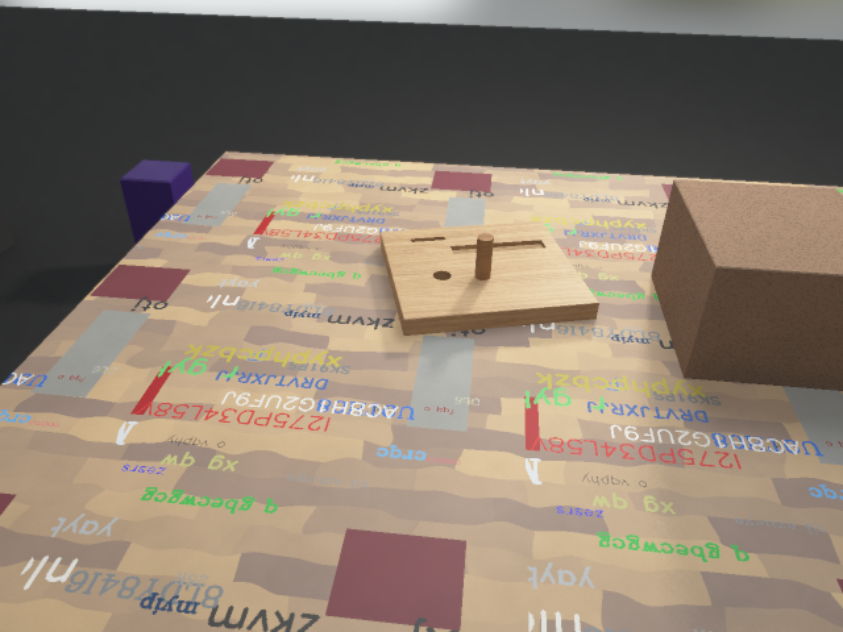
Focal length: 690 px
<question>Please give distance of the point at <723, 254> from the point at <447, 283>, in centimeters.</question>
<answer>19.9 cm.</answer>
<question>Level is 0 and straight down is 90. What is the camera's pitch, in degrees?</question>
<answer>34°.</answer>
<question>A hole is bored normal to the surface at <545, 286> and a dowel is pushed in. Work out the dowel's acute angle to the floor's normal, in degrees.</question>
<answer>0°.</answer>
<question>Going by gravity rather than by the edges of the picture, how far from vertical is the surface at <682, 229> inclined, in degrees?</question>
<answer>0°.</answer>
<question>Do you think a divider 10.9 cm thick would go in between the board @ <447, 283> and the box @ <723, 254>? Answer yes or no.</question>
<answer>No.</answer>
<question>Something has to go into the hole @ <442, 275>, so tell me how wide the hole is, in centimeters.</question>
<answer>1.5 cm.</answer>
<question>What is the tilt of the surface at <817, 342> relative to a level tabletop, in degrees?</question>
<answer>90°.</answer>
